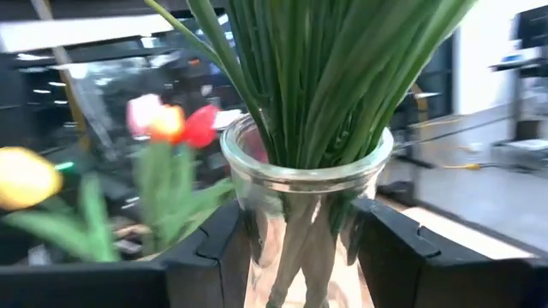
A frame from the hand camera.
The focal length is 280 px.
In this picture, how far from the camera is point column 437, row 101?
Around 372cm.
I want to know how far point column 346, row 172 is from the camera.
Around 7cm.
Pick the nearer of point column 70, row 64 and point column 454, row 244.
Point column 454, row 244.
